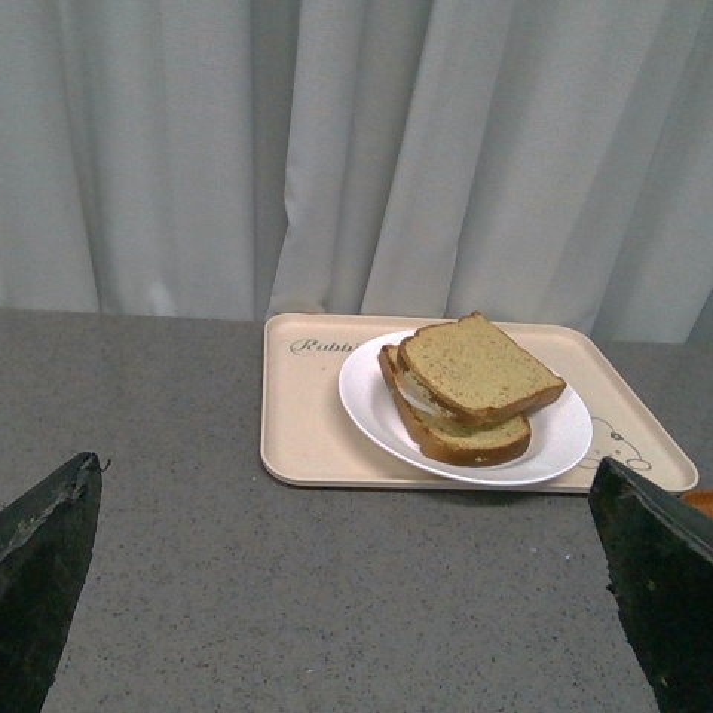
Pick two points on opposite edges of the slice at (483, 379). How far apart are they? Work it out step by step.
Physical size ≈ 11.3 cm
Edge pixels: (421, 329), (523, 411)
Size in pixels = √((523 − 421)² + (411 − 329)²) = 131 px
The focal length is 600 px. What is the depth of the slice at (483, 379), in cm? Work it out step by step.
Distance = focal length × physical size ÷ size in pixels = 600 × 11.3 ÷ 131 = 51.8 cm
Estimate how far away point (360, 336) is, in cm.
67.5
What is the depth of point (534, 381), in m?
0.52
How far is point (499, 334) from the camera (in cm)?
56.2
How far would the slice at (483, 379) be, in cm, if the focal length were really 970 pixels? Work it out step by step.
Distance = focal length × physical size ÷ size in pixels = 970 × 11.3 ÷ 131 = 83.7 cm
